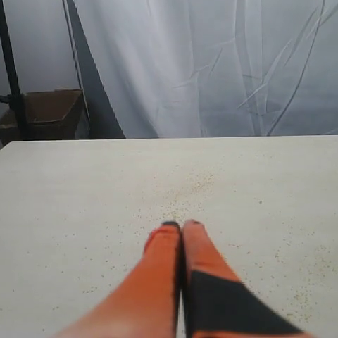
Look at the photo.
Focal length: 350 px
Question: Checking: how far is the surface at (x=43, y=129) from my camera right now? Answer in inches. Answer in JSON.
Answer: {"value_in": 29.4}

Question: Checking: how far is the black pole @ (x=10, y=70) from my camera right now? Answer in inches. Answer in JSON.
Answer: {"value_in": 25.2}

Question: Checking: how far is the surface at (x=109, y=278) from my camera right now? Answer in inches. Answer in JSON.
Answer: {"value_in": 14.3}

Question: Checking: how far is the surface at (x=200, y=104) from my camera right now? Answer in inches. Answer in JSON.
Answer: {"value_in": 30.9}

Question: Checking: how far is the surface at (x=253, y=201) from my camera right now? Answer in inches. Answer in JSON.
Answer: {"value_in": 18.4}

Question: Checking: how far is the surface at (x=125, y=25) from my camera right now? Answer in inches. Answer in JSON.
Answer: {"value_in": 28.2}

